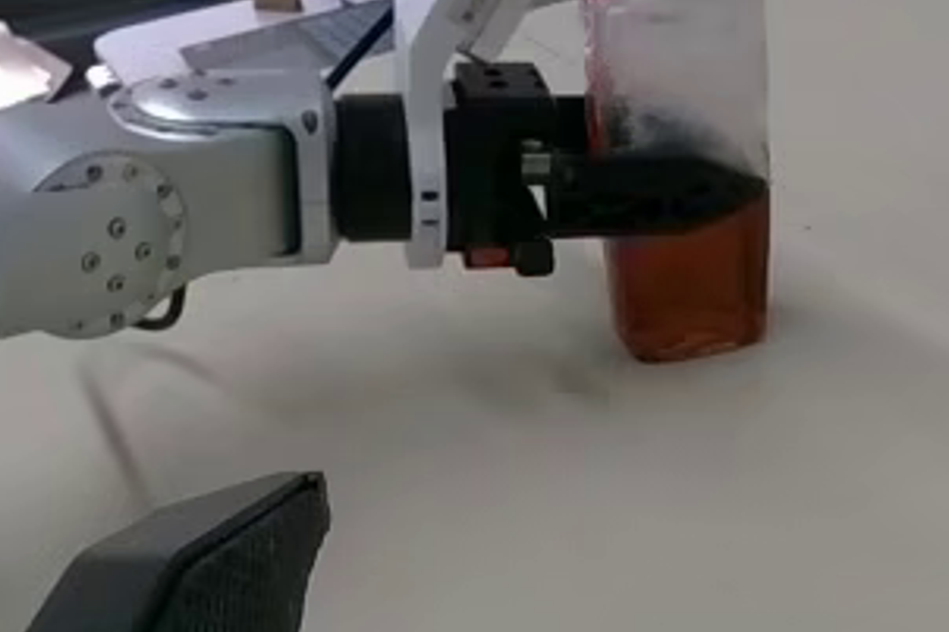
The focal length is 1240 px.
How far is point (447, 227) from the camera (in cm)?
39.3
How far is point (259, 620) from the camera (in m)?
0.09
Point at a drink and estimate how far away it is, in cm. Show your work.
Pixel: (692, 297)
Edge pixels: (595, 127), (764, 114)
Size in pixels = √((764 − 595)² + (127 − 114)²) = 169 px
Actual size ≈ 5.5 cm
Depth = focal length × actual size / size in pixels = 1240 × 5.5 / 169 = 40.4 cm
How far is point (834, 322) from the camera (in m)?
0.46
